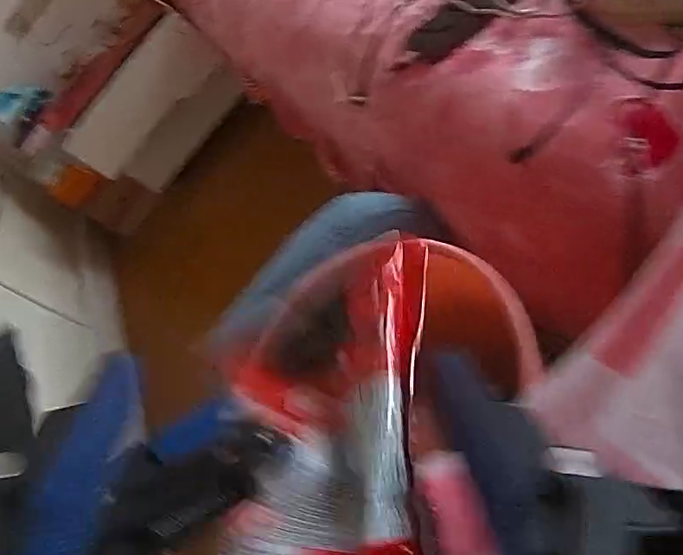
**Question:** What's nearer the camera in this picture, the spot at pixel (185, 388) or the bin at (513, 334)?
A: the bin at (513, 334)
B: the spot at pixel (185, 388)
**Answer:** A: the bin at (513, 334)

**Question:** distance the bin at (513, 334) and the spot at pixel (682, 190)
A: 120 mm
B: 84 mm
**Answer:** A: 120 mm

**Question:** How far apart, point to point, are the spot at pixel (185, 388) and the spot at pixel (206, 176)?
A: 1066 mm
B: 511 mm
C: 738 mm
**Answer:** C: 738 mm

